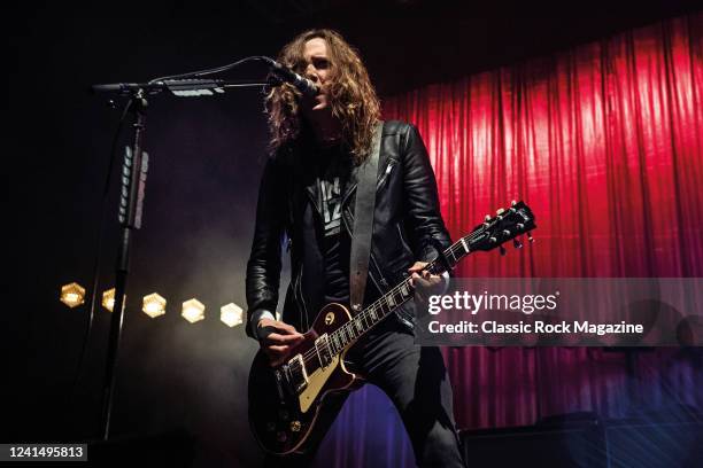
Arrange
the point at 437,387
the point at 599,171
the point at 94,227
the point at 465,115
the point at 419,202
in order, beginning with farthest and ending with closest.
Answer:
the point at 465,115, the point at 599,171, the point at 94,227, the point at 419,202, the point at 437,387

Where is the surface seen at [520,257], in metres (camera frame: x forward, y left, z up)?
(4.87, -1.45, -0.20)

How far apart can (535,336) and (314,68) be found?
2962mm

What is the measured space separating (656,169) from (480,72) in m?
1.97

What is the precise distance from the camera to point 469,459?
260 centimetres

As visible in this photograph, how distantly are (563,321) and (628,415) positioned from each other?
82cm

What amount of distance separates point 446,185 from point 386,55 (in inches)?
58.2

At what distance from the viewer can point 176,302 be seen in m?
4.47

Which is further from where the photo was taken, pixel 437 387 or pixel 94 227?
pixel 94 227

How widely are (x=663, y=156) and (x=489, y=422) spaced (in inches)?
99.9

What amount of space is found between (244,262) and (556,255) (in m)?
2.69

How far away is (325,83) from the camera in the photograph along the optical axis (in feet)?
8.30

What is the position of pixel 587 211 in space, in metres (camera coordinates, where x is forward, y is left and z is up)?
(4.73, -1.97, 0.19)

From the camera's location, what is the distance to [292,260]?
2.42m

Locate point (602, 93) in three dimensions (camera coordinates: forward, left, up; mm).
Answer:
(4961, -2193, 1229)

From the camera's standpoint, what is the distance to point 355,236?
7.18 feet

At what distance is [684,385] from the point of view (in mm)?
3986

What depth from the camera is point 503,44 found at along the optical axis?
211 inches

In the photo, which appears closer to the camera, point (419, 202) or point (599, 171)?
point (419, 202)

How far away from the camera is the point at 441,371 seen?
1912 mm

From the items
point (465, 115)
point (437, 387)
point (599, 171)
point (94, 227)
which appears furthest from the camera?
point (465, 115)

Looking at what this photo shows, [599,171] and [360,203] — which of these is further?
[599,171]

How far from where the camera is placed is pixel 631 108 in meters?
4.79
